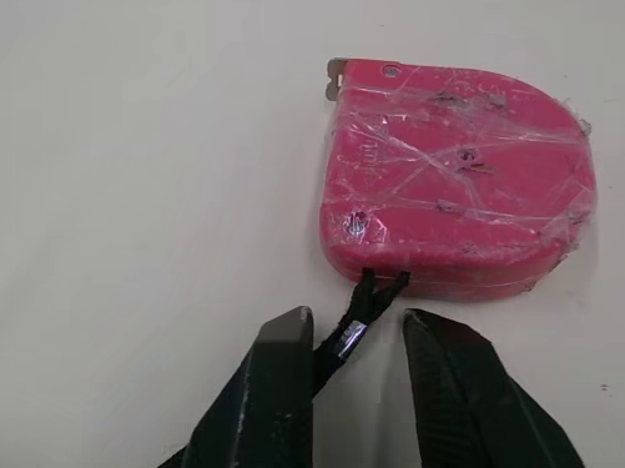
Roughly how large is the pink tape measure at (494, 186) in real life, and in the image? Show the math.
Real span ≈ 5.7 cm
Edges: (325, 173), (595, 195)
Apparent span = √((595 - 325)² + (195 - 173)²) = 271 px
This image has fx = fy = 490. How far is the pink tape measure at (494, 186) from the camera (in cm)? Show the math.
Depth = focal length × real span / apparent span = 490 × 5.7 / 271 = 10.3 cm
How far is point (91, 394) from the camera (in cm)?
9.7
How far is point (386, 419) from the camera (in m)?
0.094
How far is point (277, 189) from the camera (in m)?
0.122
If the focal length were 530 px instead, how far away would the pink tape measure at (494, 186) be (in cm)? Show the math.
Depth = focal length × real span / apparent span = 530 × 5.7 / 271 = 11.1 cm
